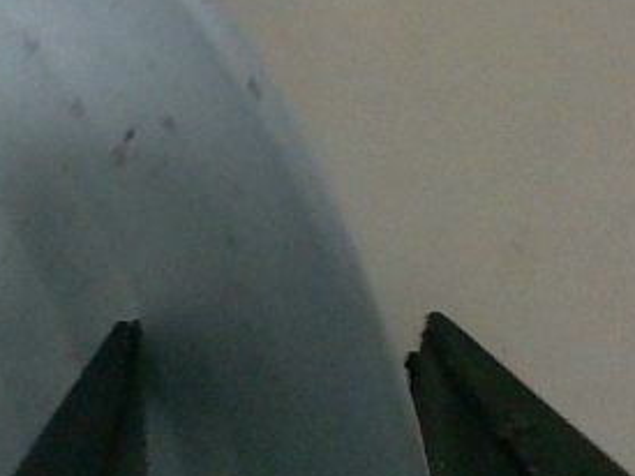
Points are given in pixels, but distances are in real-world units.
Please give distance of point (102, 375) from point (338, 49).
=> My estimate is 5.0 cm.
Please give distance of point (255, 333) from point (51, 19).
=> My estimate is 3.8 cm.
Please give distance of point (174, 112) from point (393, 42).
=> My estimate is 3.5 cm.
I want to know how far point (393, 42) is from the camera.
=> Looks like 11.3 cm.
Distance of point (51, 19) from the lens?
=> Close to 9.0 cm.
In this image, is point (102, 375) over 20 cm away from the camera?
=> Nope.
